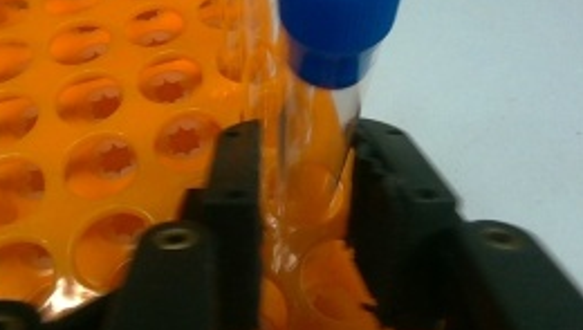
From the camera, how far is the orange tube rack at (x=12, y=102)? The camera is 5.0 inches from the orange tube rack at (x=12, y=102).
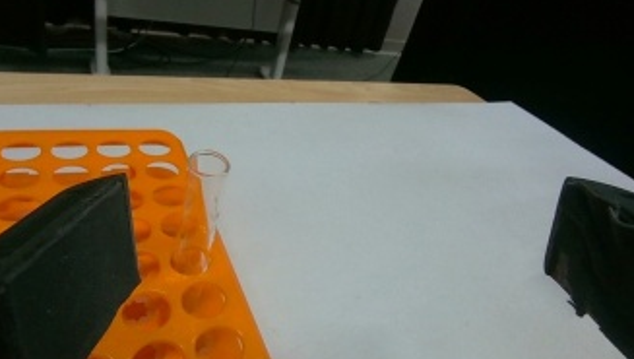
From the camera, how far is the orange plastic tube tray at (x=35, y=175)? The camera is 8.0 inches from the orange plastic tube tray at (x=35, y=175).
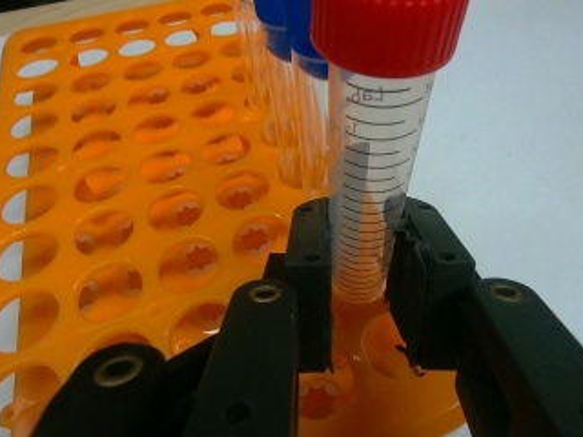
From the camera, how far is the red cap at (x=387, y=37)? The camera is 1.9 inches from the red cap at (x=387, y=37).
